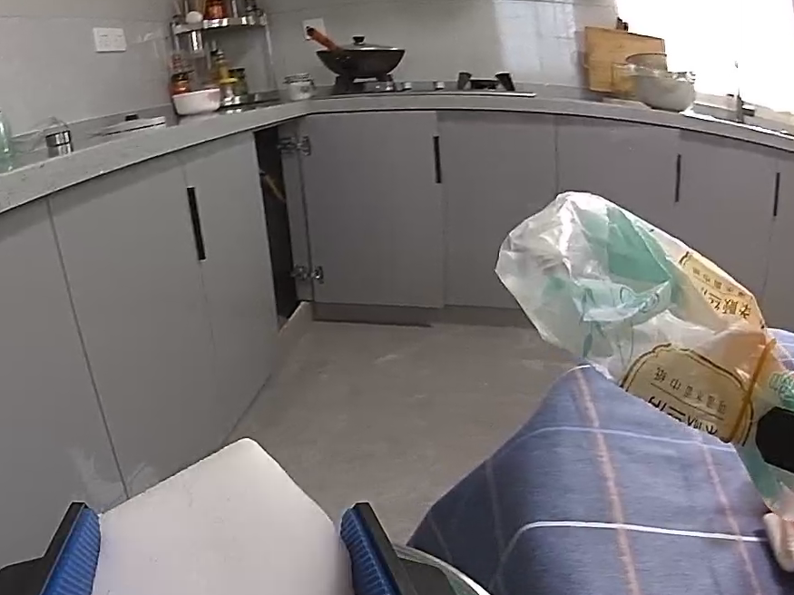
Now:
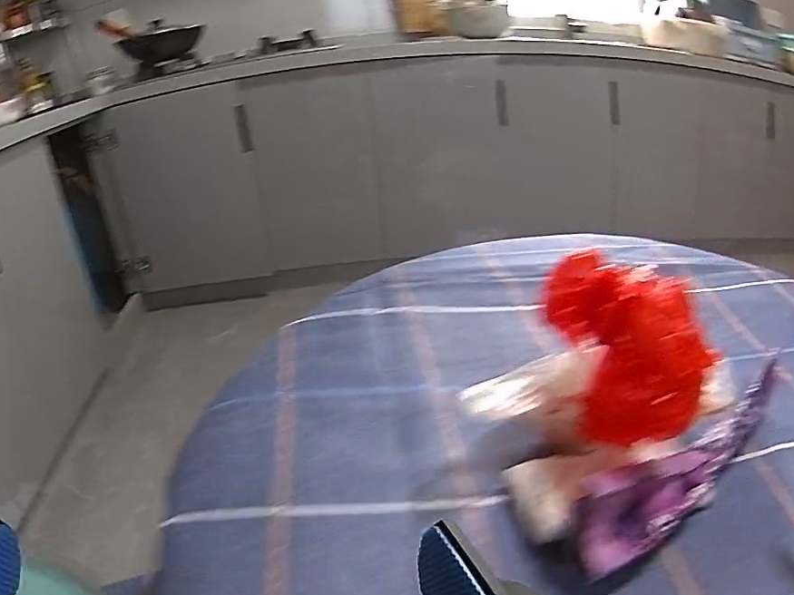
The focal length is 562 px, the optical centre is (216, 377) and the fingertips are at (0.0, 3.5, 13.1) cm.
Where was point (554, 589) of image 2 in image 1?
out of view
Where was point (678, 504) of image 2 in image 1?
out of view
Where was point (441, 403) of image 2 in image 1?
[707, 457]
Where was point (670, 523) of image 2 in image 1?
out of view
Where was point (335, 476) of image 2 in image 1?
[649, 504]
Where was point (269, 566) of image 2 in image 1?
[622, 570]
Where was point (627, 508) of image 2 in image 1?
out of view
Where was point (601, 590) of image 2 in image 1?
out of view
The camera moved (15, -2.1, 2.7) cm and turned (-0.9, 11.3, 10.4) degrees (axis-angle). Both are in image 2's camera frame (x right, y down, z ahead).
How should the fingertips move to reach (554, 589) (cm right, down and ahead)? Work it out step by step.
Same point in image 1: out of view, so can't triangulate
Estimated depth ≈ 18.6 cm
Right of the camera ≈ 13.8 cm
Down from the camera ≈ 8.6 cm
From the fingertips = (right, down, depth) − fingertips = (13.8, 8.6, 18.6) − (0.0, 3.5, 13.1) = (13.8, 5.1, 5.5) cm
Is that point where the fingertips would close? no
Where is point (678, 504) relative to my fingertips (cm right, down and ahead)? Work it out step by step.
Same point in image 1: out of view, so can't triangulate
Estimated depth ≈ 18.2 cm
Right of the camera ≈ 20.7 cm
Down from the camera ≈ 5.7 cm
From the fingertips = (right, down, depth) − fingertips = (20.7, 5.7, 18.2) − (0.0, 3.5, 13.1) = (20.7, 2.2, 5.1) cm
Is that point where the fingertips would close? no
